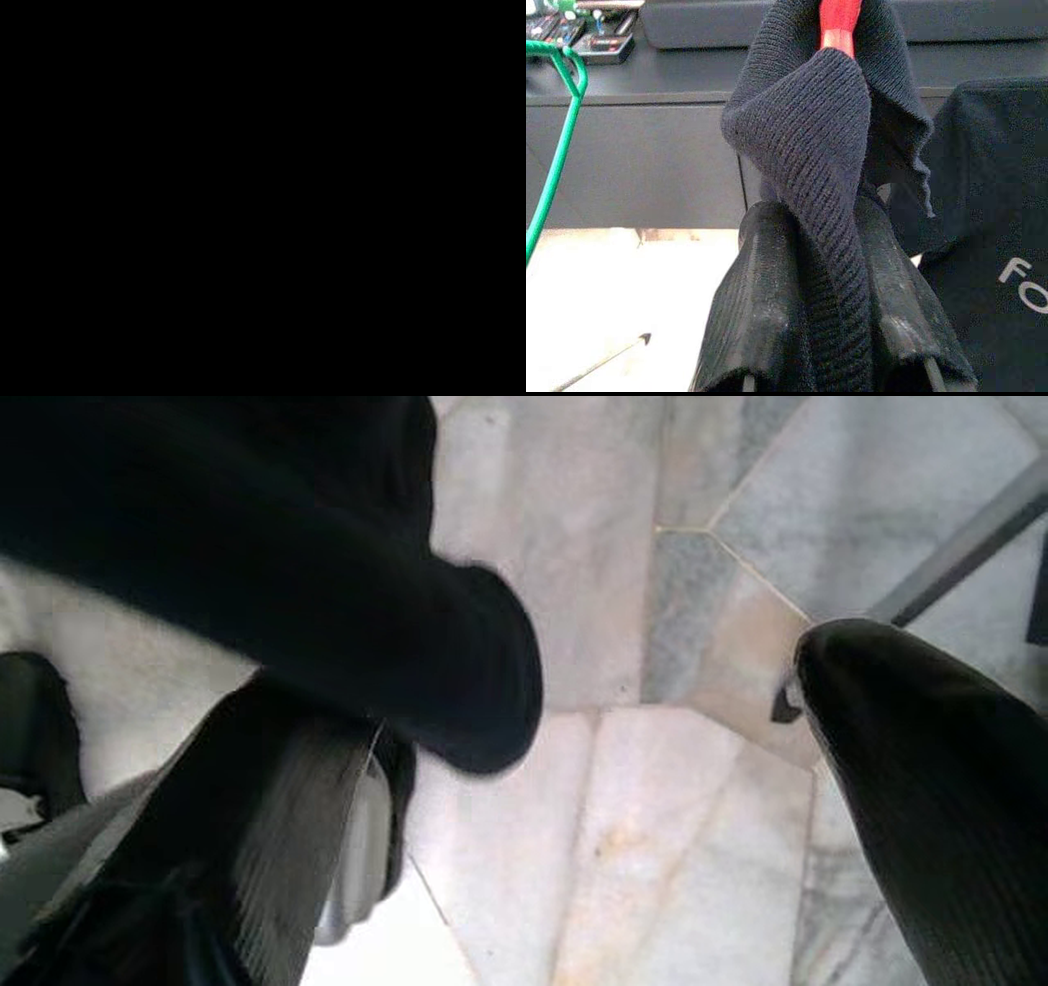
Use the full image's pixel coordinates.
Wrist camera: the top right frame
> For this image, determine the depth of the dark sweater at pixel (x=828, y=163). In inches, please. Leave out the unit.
2.5
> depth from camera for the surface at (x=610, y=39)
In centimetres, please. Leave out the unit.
59.5
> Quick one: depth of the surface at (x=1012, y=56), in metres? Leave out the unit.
0.553
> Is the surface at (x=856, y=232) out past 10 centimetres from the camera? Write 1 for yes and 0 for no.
0
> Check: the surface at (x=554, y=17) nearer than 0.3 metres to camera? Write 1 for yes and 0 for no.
0
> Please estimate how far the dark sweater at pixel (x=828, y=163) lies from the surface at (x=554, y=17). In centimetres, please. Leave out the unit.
85.4
